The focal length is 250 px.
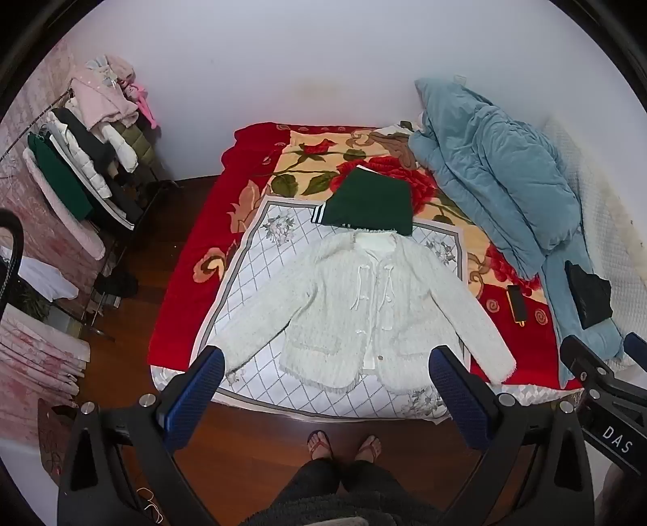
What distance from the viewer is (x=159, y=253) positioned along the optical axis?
1475 millimetres

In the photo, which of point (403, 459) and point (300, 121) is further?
point (300, 121)

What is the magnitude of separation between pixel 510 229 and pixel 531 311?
1.087ft

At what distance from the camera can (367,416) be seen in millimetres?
624

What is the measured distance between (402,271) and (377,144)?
0.799 meters

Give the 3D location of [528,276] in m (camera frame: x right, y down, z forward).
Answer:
(0.809, 0.009, 0.755)

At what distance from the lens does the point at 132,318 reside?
1242 mm

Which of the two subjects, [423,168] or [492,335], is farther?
[423,168]

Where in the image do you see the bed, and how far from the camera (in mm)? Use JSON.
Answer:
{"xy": [177, 307], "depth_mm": 751}

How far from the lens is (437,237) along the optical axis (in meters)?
0.855

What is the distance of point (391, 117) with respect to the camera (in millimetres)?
1222

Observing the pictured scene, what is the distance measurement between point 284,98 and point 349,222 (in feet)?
3.158

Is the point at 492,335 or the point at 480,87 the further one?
the point at 480,87

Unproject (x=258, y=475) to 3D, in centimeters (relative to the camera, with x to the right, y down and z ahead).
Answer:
(-31.8, 91.5, 81.7)

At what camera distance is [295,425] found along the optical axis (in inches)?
37.57

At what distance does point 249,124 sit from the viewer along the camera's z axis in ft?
4.394

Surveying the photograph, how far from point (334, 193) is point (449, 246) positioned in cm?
48.3

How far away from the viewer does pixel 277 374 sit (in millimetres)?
640
